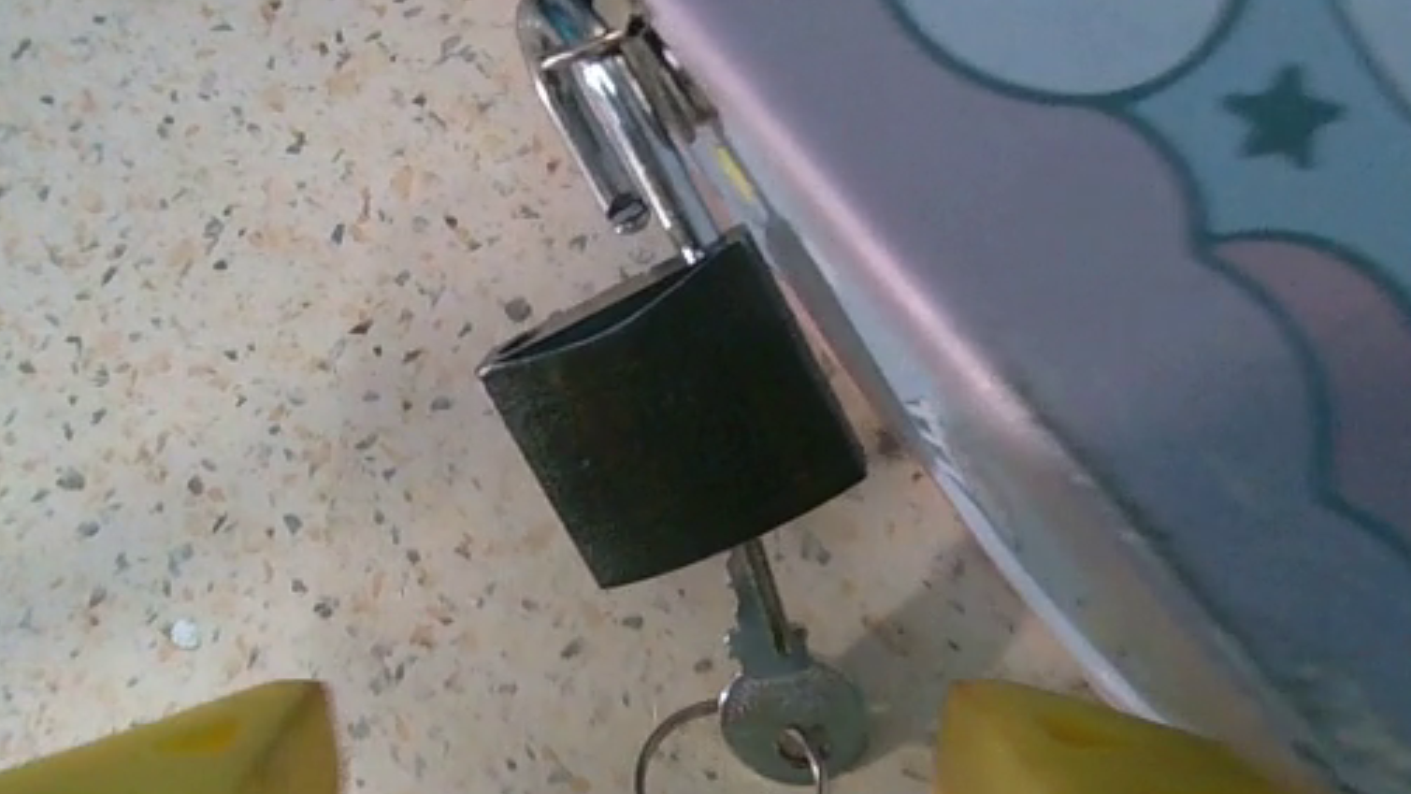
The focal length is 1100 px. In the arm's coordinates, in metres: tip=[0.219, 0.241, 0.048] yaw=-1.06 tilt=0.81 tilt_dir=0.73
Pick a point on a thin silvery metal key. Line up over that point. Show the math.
Thin silvery metal key: at (781, 691)
Where the gripper would land: (710, 729)
Gap right in the picture ≈ 0.009 m
Gap up in the picture ≈ 0.003 m
Picture right, in the arm's axes = (cos(yaw), sin(yaw)) = (cos(-1.06), sin(-1.06)) = (0.489, -0.872)
Picture up, in the arm's axes = (-sin(yaw), cos(yaw)) = (0.872, 0.489)
Move = gap right × picture right + gap up × picture up = 0.009 × (0.489, -0.872) + 0.003 × (0.872, 0.489) = (0.007, -0.006) m
New position = tip + move = (0.219, 0.241) + (0.007, -0.006) = (0.226, 0.235) m
Length of the move = √(0.007² + (-0.006)²) = 0.009 m
Lined up before the move (within 0.02 m)? 0.009 < 0.02, so yes
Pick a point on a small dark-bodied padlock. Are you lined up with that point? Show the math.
Small dark-bodied padlock: at (669, 411)
Where the gripper would land: (710, 729)
Gap right in the picture ≈ 0.002 m
Gap up in the picture ≈ 0.030 m
Picture right, in the arm's axes = (cos(yaw), sin(yaw)) = (cos(-1.06), sin(-1.06)) = (0.489, -0.872)
Picture up, in the arm's axes = (-sin(yaw), cos(yaw)) = (0.872, 0.489)
Move = gap right × picture right + gap up × picture up = 0.002 × (0.489, -0.872) + 0.030 × (0.872, 0.489) = (0.027, 0.013) m
New position = tip + move = (0.219, 0.241) + (0.027, 0.013) = (0.246, 0.254) m
Length of the move = √(0.027² + 0.013²) = 0.030 m
Lined up (within 0.02 m)? 0.030 ≥ 0.02, so no
